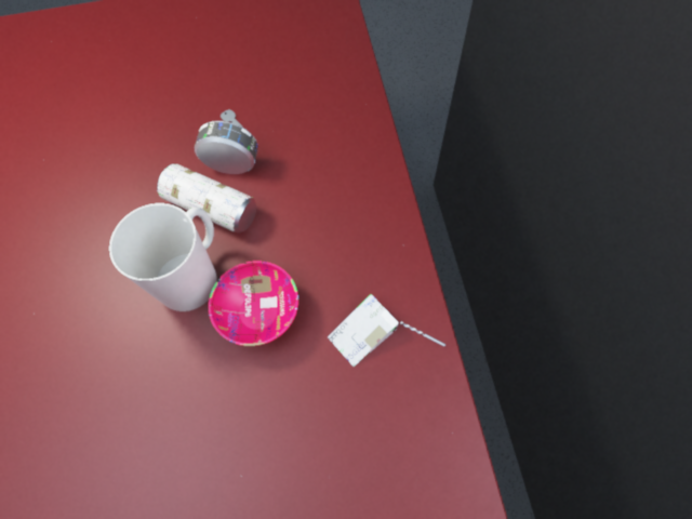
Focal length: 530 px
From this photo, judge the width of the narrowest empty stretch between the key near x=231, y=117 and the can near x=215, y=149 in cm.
approximately 5 cm
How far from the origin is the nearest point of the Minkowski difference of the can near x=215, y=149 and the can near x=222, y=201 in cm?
approximately 2 cm
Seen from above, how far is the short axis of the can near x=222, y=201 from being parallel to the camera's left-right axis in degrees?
approximately 59°
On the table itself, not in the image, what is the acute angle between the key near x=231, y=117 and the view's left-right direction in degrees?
approximately 49°
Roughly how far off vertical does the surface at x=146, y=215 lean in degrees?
approximately 3°
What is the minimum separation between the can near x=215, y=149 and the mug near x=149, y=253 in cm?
approximately 11 cm
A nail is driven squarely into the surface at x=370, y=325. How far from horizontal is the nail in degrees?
approximately 71°
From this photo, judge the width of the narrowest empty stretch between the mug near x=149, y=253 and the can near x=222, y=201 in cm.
approximately 2 cm
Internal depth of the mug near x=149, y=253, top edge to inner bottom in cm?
approximately 12 cm
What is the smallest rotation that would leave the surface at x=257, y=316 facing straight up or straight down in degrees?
approximately 0°
